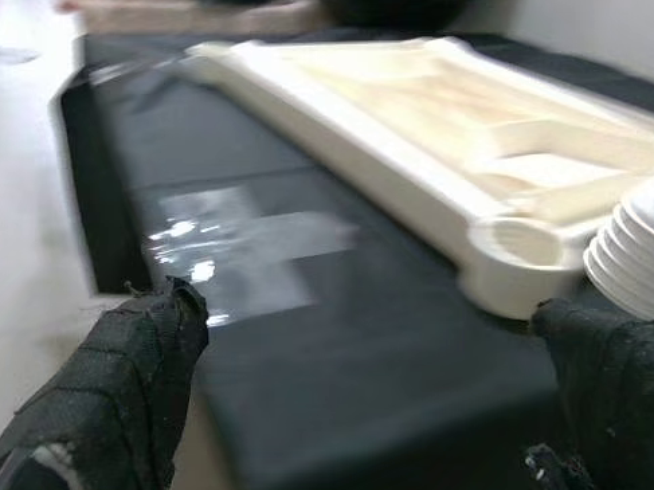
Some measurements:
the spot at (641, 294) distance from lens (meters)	0.235
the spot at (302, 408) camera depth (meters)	0.230
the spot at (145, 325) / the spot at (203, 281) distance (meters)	0.233
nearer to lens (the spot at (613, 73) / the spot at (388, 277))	spot at (388, 277)
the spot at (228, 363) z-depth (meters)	0.254
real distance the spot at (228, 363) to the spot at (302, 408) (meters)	0.044
